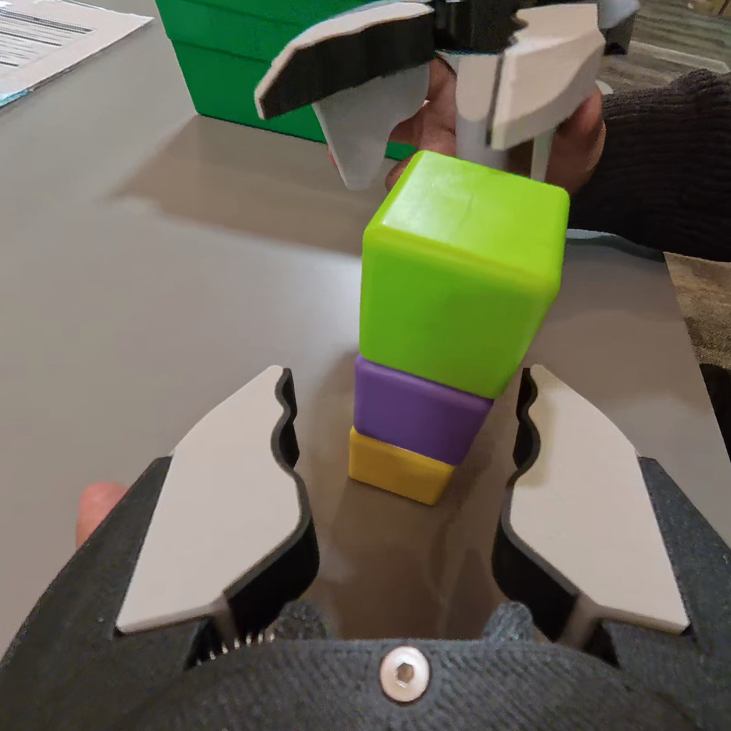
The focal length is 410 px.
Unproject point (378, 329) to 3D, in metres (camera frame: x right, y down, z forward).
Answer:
(0.004, -0.008, 0.102)

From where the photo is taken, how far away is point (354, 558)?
16.2 centimetres

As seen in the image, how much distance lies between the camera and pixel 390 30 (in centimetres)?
16.0

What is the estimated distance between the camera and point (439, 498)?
16.4cm

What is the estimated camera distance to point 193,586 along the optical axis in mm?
65

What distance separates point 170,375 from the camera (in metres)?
0.215

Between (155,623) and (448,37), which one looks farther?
(448,37)

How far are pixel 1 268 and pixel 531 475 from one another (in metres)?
0.301

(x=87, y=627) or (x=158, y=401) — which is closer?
(x=87, y=627)

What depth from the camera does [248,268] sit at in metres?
0.269

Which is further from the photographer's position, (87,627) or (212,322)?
(212,322)

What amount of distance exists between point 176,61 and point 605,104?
0.408m

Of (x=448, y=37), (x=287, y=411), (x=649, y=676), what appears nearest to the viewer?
(x=649, y=676)

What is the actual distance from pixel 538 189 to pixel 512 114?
0.025 metres

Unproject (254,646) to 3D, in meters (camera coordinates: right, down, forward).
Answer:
(-0.014, 0.036, 0.052)

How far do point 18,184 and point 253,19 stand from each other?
0.629 ft

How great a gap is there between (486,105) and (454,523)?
182mm

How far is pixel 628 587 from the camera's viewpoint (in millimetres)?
57

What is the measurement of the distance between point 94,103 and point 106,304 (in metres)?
0.242

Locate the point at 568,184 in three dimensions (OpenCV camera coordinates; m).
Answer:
(0.126, -0.110, 0.247)

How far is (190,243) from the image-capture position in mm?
280

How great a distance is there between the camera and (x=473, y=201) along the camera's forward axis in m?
0.090

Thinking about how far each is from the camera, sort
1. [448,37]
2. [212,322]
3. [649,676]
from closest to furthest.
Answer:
[649,676] → [448,37] → [212,322]
